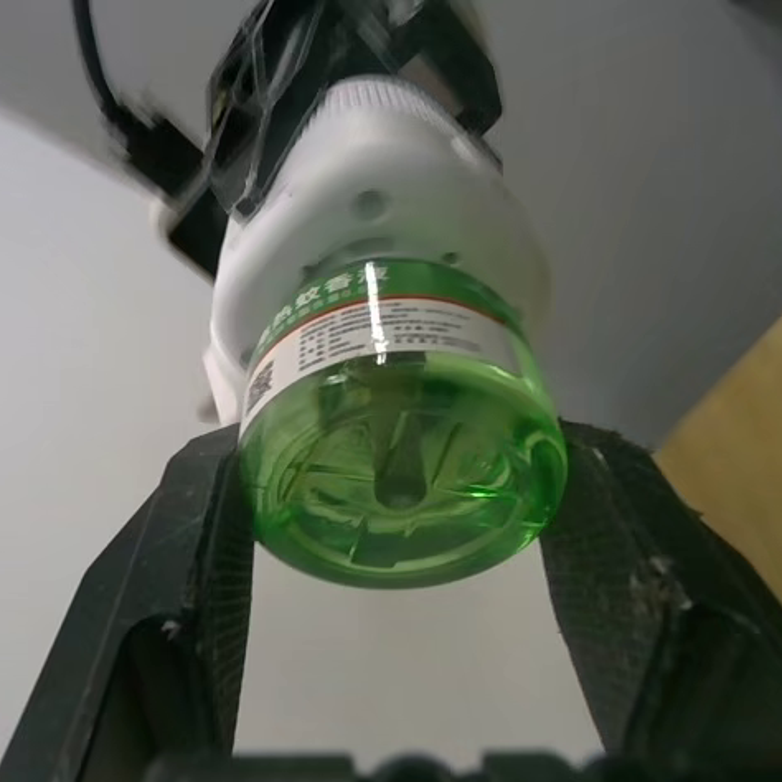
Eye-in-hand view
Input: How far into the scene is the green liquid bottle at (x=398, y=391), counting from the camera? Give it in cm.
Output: Roughly 7.5 centimeters from the viewpoint.
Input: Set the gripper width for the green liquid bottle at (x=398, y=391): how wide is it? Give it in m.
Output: roughly 0.038 meters
